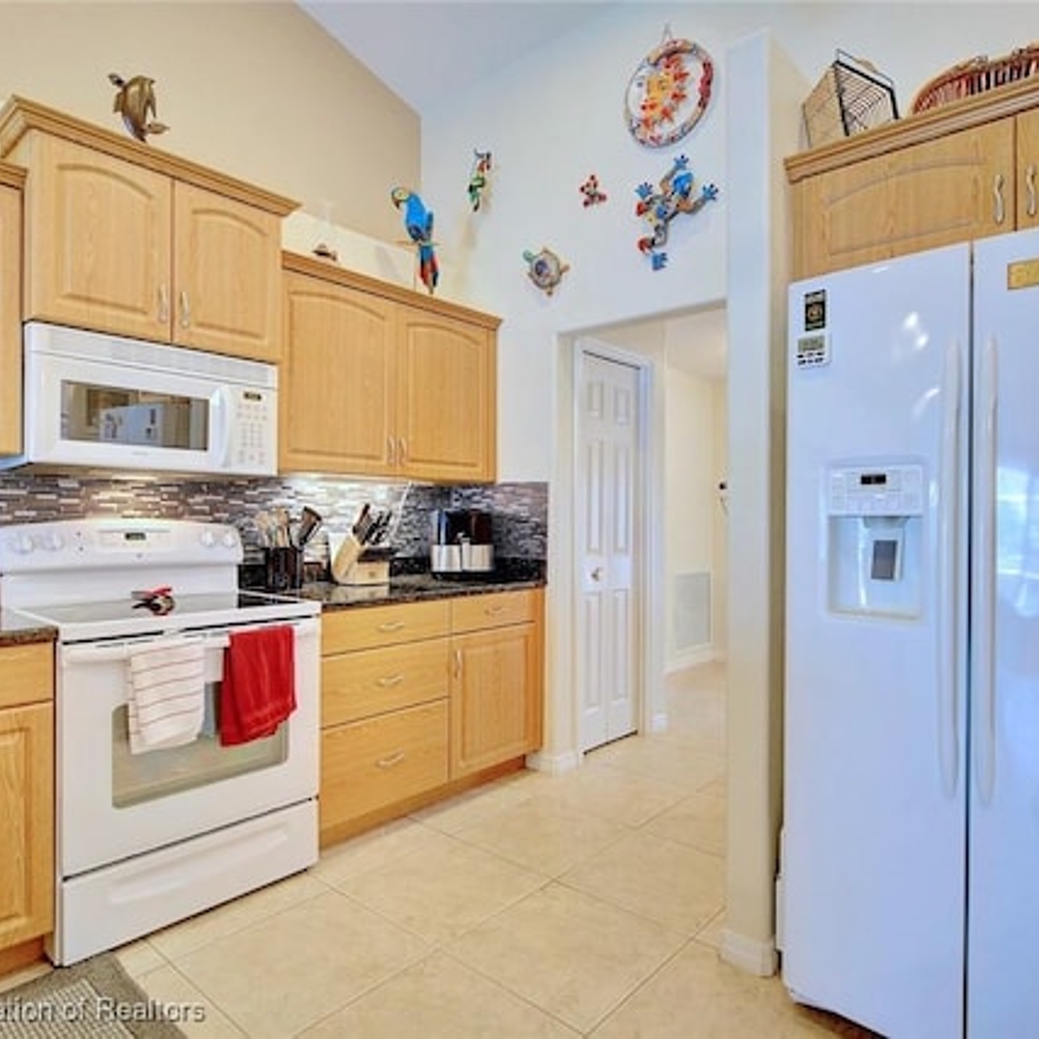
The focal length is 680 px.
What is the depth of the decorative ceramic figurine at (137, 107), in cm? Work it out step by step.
Edge pixels: (127, 78), (145, 142)
Physical span ≈ 22.6 cm
Span in pixels = √((145 - 127)² + (142 - 78)²) = 66 px
Depth = focal length · physical span / span in pixels = 680 · 22.6 / 66 = 232.8 cm
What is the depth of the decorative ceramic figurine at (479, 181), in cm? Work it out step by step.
Edge pixels: (485, 151), (473, 211)
Physical span ≈ 32.6 cm
Span in pixels = √((485 - 473)² + (211 - 151)²) = 61 px
Depth = focal length · physical span / span in pixels = 680 · 32.6 / 61 = 363.4 cm
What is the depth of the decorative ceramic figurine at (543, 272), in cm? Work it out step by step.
Edge pixels: (523, 253), (562, 283)
Physical span ≈ 24.2 cm
Span in pixels = √((562 - 523)² + (283 - 253)²) = 49 px
Depth = focal length · physical span / span in pixels = 680 · 24.2 / 49 = 335.8 cm
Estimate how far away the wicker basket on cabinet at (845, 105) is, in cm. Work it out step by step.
Edge pixels: (802, 107), (898, 107)
Physical span ≈ 27.8 cm
Span in pixels = 898 - 802 = 96 px
Depth = focal length · physical span / span in pixels = 680 · 27.8 / 96 = 196.9 cm
